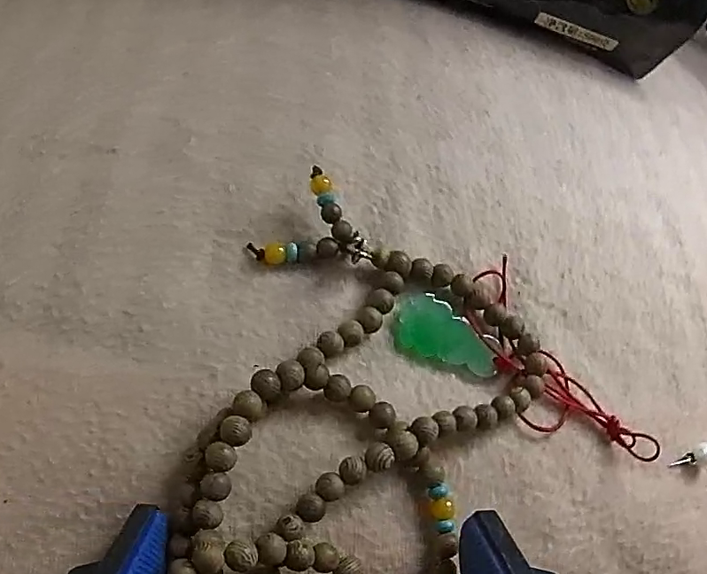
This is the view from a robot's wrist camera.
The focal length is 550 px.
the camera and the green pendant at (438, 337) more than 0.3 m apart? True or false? False.
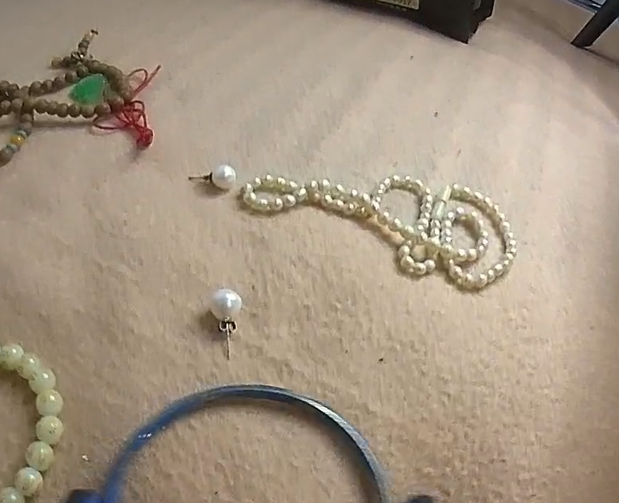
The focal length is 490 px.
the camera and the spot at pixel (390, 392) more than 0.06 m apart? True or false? True.
